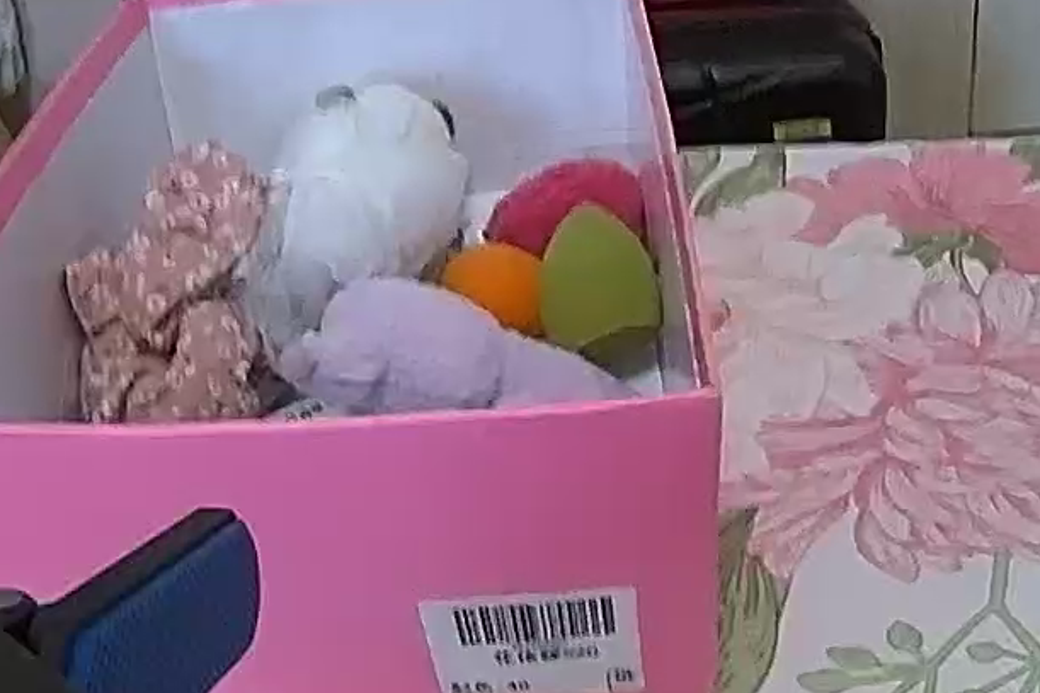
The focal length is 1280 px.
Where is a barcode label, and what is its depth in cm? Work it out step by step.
Position in the image: (565, 646)
Edge pixels: (433, 655), (638, 639)
Apparent span = sqrt((638 - 433)^2 + (655 - 639)^2) = 206 px
Physical span: about 4.9 cm
Depth = focal length * physical span / apparent span = 1280 * 4.9 / 206 = 30.4 cm
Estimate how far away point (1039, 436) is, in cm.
40.5
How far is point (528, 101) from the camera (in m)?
0.52
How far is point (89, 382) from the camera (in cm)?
37.9
